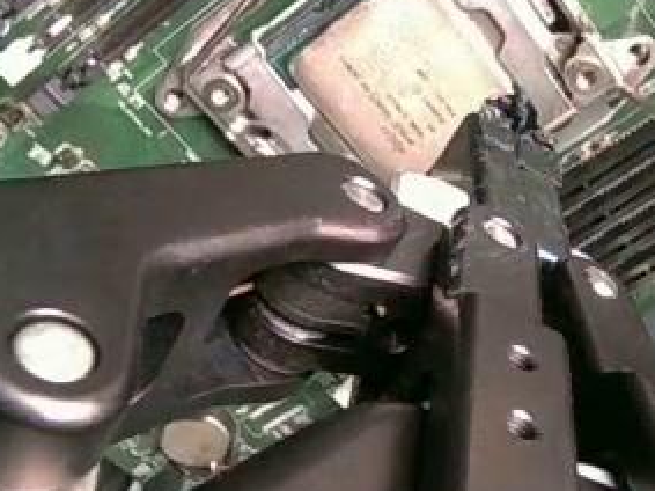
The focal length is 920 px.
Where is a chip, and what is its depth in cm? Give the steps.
Position in the image: (399, 70)
Edge pixels: (341, 131), (465, 14)
Span in pixels = √((465 - 341)² + (131 - 14)²) = 170 px
True span ≈ 3.9 cm
Distance from the camera = focal length × true span / span in pixels = 920 × 3.9 / 170 = 21.1 cm
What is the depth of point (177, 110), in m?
0.219
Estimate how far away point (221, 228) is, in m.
0.094
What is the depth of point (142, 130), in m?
0.222
